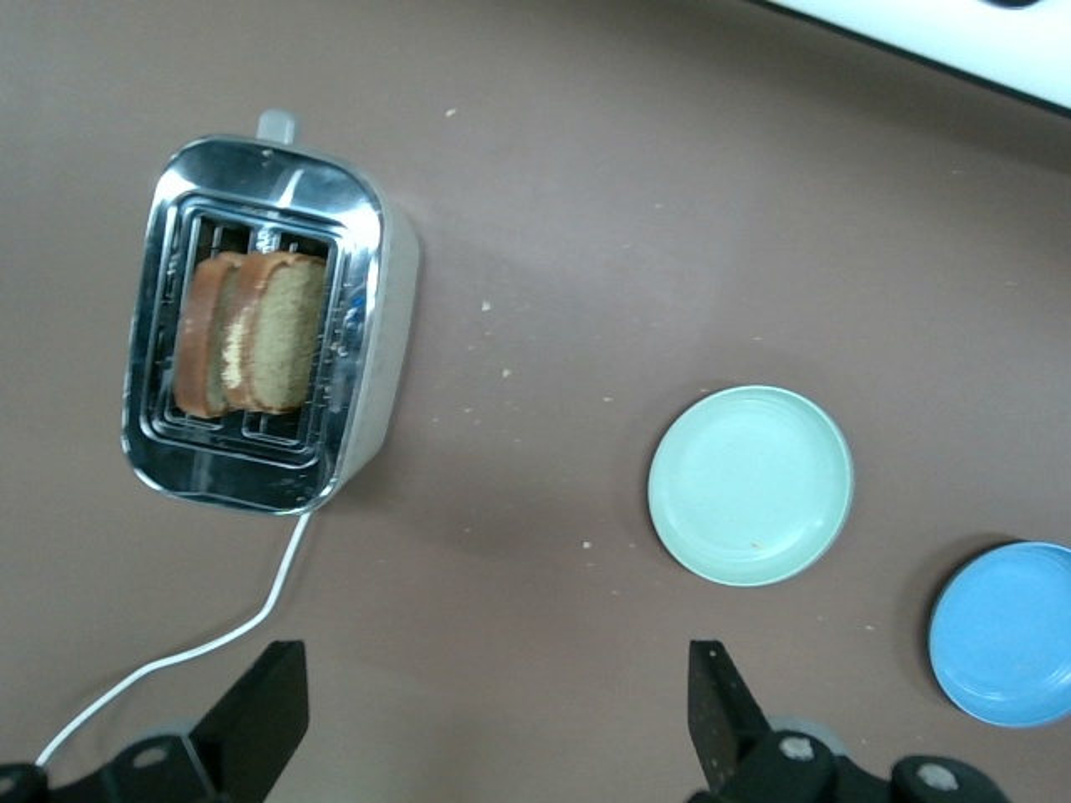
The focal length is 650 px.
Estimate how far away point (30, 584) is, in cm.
62.5
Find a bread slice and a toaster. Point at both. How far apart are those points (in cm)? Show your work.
Bread slice: at (273, 317), depth ≈ 40.5 cm
Toaster: at (231, 193), depth ≈ 41.4 cm
Offset across the image ≈ 8.7 cm
Depth offset = 41.4 - 40.5 = 0.9 cm
Distance = √(offset across the image² + depth offset²) = √(8.7² + 0.9²) = 8.7 cm
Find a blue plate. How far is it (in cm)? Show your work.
Location: (1001, 618)
Opposite edges: (999, 549), (999, 725)
Span in pixels = 725 - 549 = 176 px
Actual span ≈ 18.8 cm
Distance from the camera = focal length × actual span / span in pixels = 650 × 18.8 / 176 = 69.4 cm
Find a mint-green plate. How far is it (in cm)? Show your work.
Location: (748, 485)
Opposite edges: (648, 485), (852, 485)
Span in pixels = 852 - 648 = 204 px
Actual span ≈ 20.0 cm
Distance from the camera = focal length × actual span / span in pixels = 650 × 20.0 / 204 = 63.7 cm
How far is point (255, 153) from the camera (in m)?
0.41
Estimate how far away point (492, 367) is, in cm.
61.8
